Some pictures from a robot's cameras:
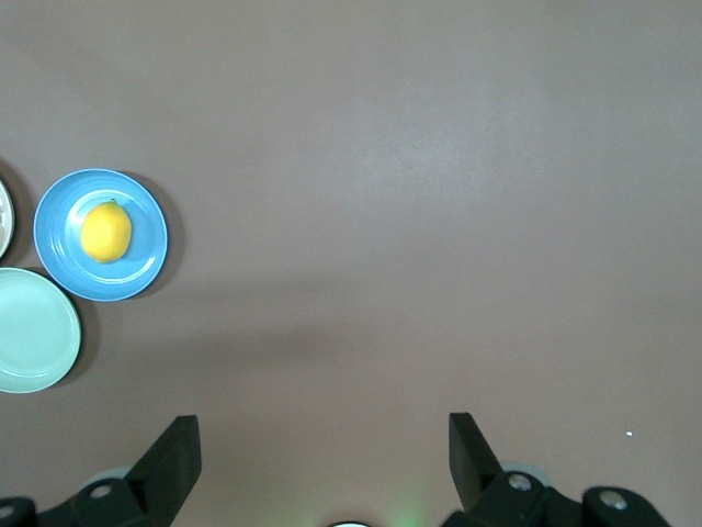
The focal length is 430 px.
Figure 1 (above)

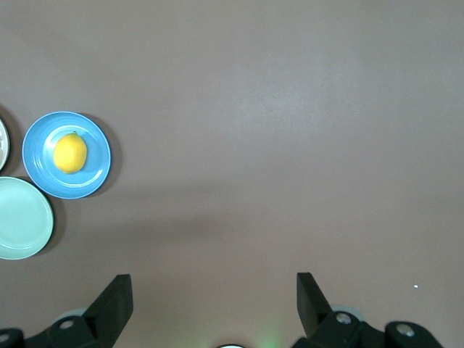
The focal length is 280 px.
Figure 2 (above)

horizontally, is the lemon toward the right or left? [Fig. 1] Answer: Left.
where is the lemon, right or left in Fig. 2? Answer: Left.
